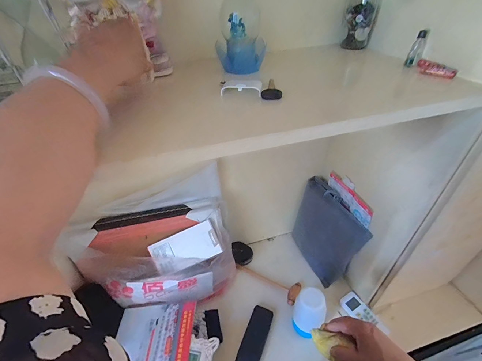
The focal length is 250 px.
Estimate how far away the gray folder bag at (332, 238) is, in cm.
76.3
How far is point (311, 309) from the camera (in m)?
0.59
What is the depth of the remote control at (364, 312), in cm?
68.7
